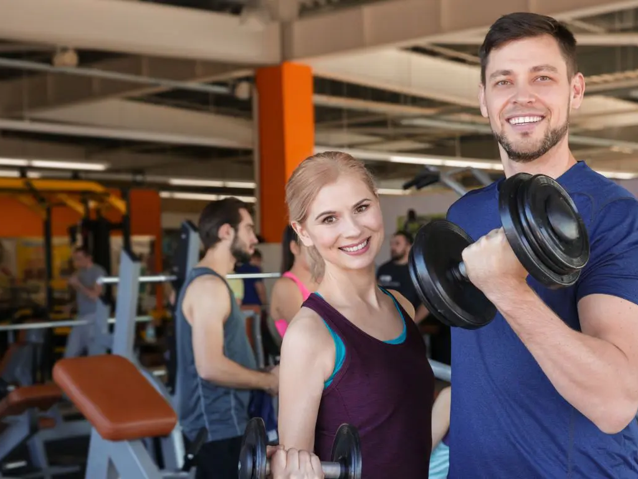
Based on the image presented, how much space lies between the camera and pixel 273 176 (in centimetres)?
841

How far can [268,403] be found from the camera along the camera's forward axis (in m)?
3.15

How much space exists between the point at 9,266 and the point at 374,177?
1033 cm

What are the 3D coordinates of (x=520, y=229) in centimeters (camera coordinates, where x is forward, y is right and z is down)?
(95, 23, -1)

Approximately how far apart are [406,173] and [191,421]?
271 inches

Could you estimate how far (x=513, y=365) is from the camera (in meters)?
1.24

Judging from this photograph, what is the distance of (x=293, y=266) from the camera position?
12.2 ft

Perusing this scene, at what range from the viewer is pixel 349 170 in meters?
1.56

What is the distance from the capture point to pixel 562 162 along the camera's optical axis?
4.28 ft

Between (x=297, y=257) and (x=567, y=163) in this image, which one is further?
(x=297, y=257)

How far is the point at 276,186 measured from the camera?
8372 mm

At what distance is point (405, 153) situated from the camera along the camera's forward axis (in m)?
9.89

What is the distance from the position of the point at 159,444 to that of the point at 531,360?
9.93ft

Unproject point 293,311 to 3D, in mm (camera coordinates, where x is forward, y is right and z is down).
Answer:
(3378, -103, 287)

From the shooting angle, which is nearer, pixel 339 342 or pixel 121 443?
pixel 339 342

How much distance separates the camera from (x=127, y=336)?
376 centimetres

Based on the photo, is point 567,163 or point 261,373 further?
point 261,373

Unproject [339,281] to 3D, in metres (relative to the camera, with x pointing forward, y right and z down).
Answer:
(1.54, 0.04, 0.08)

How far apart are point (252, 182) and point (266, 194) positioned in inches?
30.3

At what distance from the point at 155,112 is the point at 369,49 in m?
3.92

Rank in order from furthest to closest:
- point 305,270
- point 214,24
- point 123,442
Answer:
point 214,24 > point 305,270 > point 123,442

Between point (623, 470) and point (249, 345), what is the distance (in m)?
2.00

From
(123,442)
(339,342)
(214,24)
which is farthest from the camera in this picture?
(214,24)
